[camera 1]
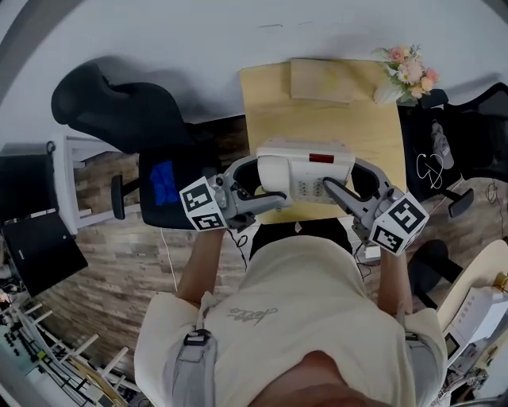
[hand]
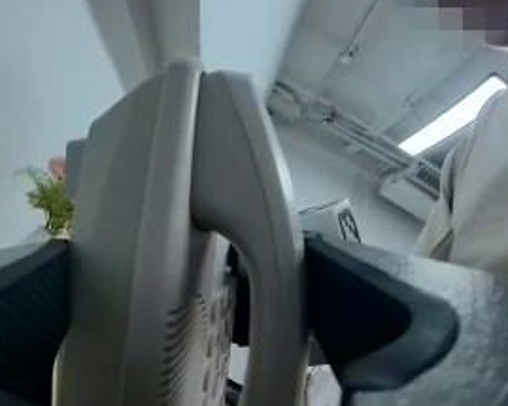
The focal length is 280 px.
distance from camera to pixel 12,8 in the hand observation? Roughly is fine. approx. 262 mm
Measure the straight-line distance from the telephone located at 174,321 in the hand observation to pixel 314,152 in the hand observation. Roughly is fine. approx. 3880 mm
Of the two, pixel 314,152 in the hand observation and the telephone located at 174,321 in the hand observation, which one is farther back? pixel 314,152 in the hand observation
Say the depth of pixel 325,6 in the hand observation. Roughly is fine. approx. 1911 mm
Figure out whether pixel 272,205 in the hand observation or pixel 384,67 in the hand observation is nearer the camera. pixel 272,205 in the hand observation
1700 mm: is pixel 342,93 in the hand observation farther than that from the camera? yes
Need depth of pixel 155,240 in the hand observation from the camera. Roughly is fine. approx. 72 mm
